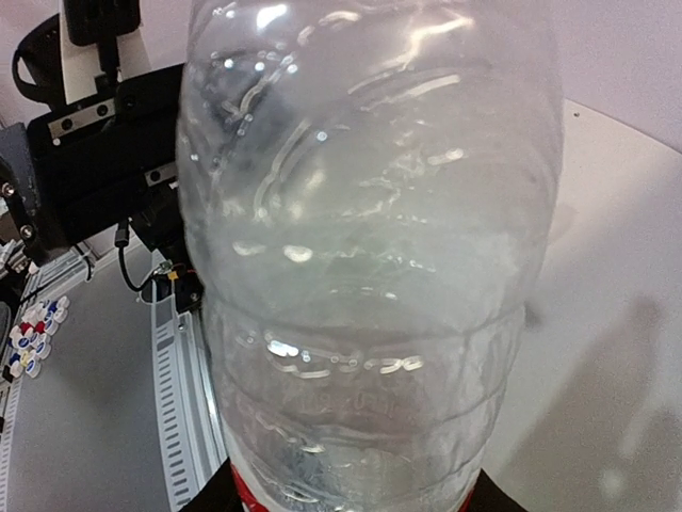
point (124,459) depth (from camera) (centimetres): 31.9
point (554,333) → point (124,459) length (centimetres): 48.2
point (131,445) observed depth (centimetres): 33.1
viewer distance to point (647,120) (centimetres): 45.7
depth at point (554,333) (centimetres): 30.4
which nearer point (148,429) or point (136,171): point (136,171)
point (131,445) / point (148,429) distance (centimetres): 3.1
